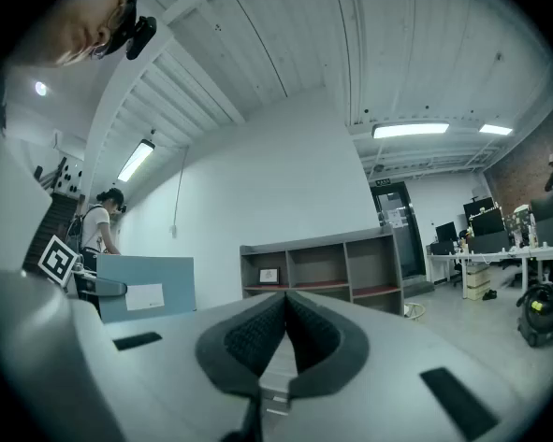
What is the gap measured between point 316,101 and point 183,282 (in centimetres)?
165.5

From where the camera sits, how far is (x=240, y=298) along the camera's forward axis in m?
0.959

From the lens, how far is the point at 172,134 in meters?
1.494

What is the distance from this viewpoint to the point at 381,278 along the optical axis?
628 millimetres

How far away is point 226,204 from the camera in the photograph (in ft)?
3.912

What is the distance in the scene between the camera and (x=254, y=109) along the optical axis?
139.0cm

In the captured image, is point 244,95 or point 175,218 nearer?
point 244,95

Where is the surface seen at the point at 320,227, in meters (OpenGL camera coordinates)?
(0.272, -0.040, -0.844)

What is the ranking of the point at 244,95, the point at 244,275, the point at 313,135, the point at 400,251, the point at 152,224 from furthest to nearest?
the point at 400,251, the point at 152,224, the point at 244,95, the point at 313,135, the point at 244,275

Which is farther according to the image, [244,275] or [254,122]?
[254,122]

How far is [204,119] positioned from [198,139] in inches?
13.45

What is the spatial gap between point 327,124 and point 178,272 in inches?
52.34

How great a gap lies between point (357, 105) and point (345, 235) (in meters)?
1.738

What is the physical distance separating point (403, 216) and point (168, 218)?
4.447m

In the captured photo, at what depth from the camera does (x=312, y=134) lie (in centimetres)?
102.4

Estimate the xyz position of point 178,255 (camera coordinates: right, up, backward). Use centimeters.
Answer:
(-106.1, -36.7, -133.6)

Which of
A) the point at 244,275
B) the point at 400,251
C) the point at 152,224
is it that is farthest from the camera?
the point at 400,251

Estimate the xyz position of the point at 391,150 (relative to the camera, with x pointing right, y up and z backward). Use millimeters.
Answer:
(2084, 1301, -1966)

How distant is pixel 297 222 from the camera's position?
91.0 centimetres

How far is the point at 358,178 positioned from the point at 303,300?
95.2 centimetres

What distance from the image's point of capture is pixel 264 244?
3.179ft

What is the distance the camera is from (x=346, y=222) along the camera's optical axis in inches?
31.04

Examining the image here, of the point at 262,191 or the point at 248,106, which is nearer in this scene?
the point at 262,191
